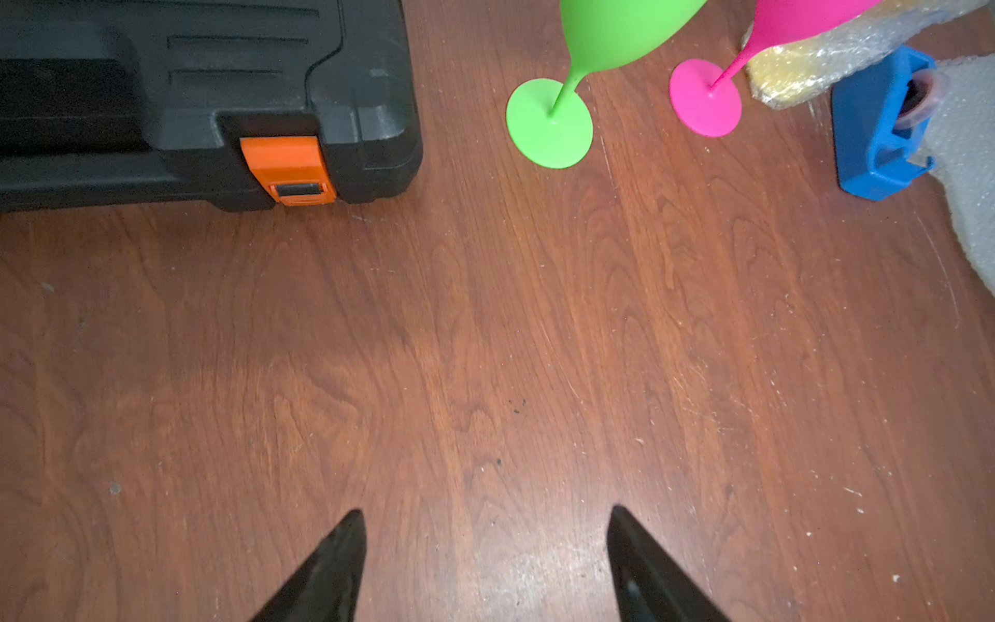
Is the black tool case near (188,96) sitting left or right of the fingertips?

My answer: left.

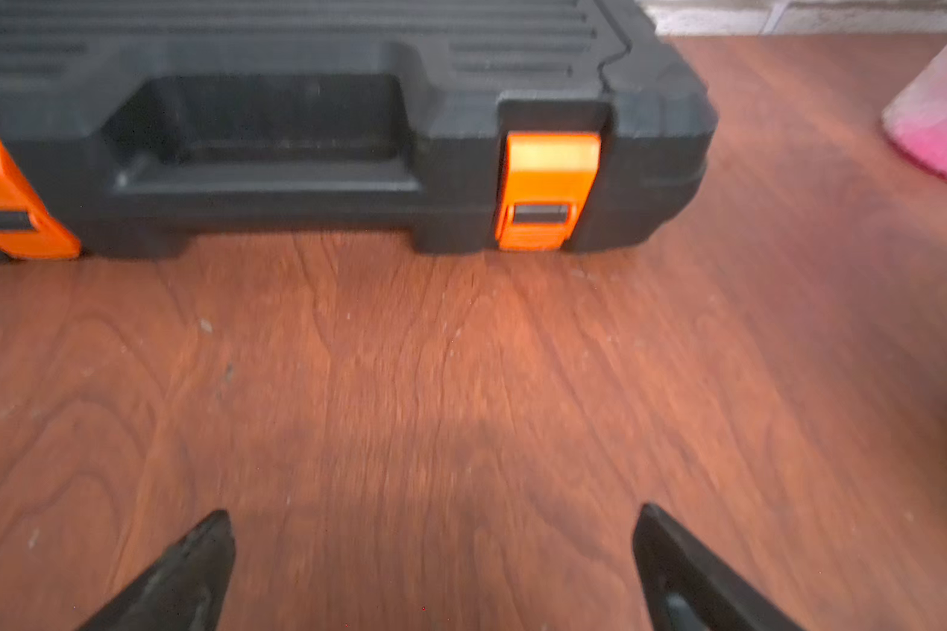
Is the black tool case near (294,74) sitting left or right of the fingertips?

My answer: left.

